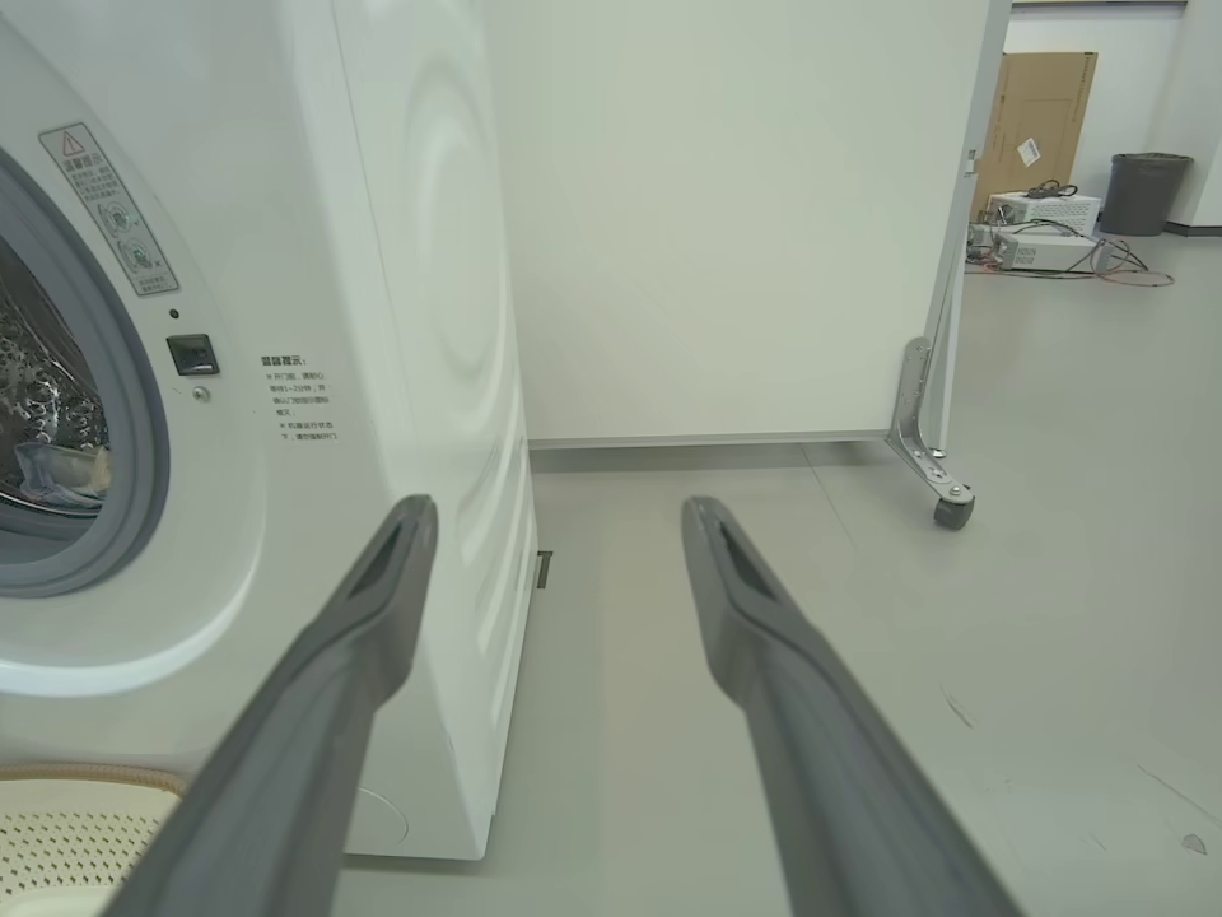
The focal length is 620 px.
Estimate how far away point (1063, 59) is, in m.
2.560
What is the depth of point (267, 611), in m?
0.385
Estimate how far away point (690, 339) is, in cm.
97.8
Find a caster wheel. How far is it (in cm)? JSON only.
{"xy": [951, 513], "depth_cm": 88.8}
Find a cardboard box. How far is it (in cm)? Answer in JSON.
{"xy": [1041, 93], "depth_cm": 263.9}
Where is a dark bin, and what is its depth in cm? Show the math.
Position in the image: (1150, 173)
Opposite edges: (1109, 186), (1173, 200)
Size in the image = √((1173 - 1109)² + (200 - 186)²) = 66 px
True size ≈ 27.0 cm
Depth = focal length · true size / size in the image = 620 · 27.0 / 66 = 253.6 cm
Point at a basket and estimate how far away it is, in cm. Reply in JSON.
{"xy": [12, 842], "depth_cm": 51.9}
